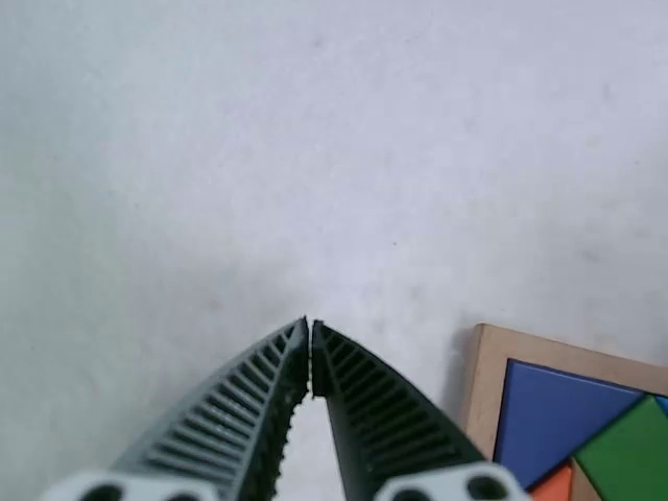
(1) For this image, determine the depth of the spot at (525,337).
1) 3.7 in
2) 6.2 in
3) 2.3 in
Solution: 2)
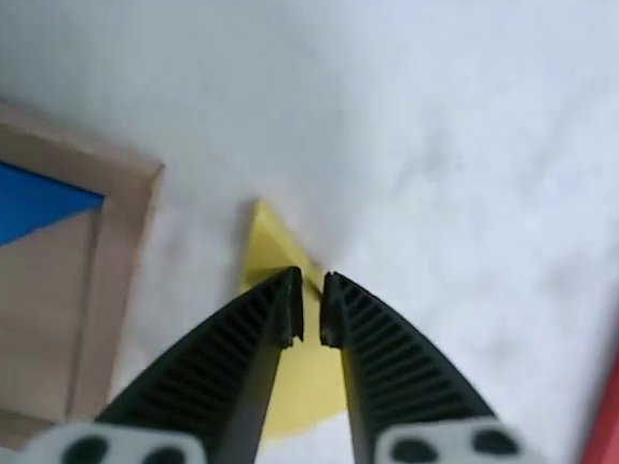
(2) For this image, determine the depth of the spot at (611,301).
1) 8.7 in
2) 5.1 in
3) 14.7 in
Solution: 2)
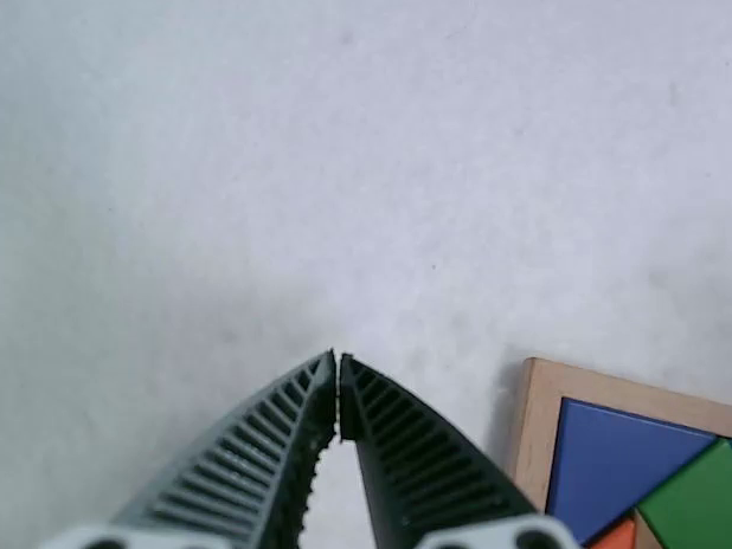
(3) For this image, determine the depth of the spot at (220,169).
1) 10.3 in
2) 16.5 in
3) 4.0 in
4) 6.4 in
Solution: 4)
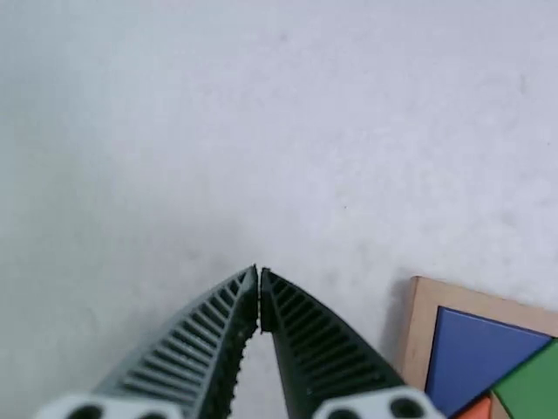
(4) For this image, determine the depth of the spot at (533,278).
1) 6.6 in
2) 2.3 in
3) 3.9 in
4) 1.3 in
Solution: 1)
